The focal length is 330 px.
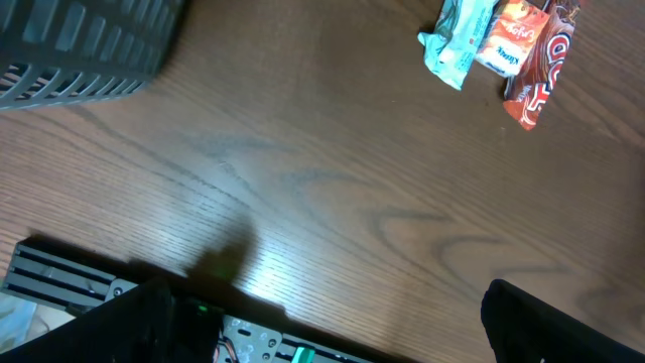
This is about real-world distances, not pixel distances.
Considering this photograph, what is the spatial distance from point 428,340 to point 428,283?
0.274ft

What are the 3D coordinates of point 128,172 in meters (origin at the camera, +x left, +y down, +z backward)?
(0.221, -0.010, -0.367)

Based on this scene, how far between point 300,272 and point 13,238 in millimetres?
329

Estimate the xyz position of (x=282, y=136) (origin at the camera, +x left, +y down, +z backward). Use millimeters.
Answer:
(48, -52, -377)

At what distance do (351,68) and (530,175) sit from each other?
266 millimetres

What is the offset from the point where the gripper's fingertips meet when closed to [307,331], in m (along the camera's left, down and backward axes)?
(0.020, 0.160, -0.328)

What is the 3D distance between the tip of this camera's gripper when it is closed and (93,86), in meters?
0.238

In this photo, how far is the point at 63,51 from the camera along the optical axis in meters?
0.177

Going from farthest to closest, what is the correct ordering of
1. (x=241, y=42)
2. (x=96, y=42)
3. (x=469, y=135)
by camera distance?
(x=469, y=135)
(x=241, y=42)
(x=96, y=42)

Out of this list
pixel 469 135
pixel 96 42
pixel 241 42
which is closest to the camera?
pixel 96 42

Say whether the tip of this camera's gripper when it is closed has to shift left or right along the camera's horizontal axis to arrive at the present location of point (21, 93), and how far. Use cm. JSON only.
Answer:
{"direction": "left", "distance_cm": 16.6}

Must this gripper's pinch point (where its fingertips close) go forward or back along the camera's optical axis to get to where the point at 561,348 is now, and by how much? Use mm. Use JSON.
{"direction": "back", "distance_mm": 30}

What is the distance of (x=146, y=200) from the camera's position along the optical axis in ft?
1.229

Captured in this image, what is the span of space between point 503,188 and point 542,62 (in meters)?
0.152

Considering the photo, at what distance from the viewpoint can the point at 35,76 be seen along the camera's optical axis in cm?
17.2

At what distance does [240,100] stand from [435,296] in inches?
13.75

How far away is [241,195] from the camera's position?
1.260ft

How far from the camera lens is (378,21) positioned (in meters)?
0.365

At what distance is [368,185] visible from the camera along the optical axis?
15.61 inches

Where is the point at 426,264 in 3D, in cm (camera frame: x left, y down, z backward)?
(-13.3, 10.7, -42.3)

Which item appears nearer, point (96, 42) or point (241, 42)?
point (96, 42)

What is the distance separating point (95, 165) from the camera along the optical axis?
0.362 m

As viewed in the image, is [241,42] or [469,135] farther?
[469,135]

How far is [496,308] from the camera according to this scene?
8.9 cm

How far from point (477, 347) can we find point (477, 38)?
400mm

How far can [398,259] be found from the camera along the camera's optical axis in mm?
417
